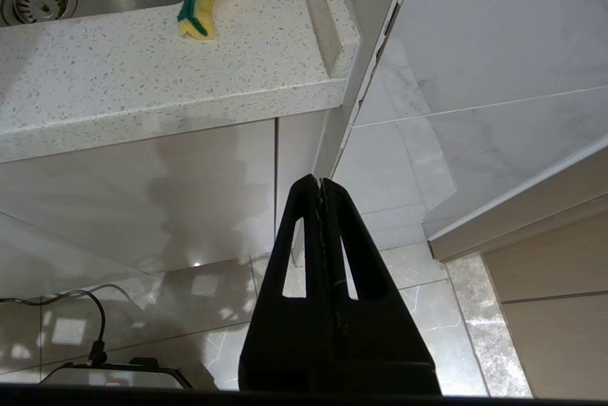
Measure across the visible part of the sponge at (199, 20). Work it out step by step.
Actual span ≈ 2.8 cm
Opposite edges: (177, 20), (212, 20)
Span in pixels = 212 − 177 = 35 px
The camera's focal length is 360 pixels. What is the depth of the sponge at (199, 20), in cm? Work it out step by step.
Distance = focal length × actual span / span in pixels = 360 × 2.8 / 35 = 28.8 cm
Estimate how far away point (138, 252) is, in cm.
75.4
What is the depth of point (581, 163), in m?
0.600
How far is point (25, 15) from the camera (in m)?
0.577
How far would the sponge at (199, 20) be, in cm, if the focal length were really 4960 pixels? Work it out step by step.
Distance = focal length × actual span / span in pixels = 4960 × 2.8 / 35 = 396.8 cm
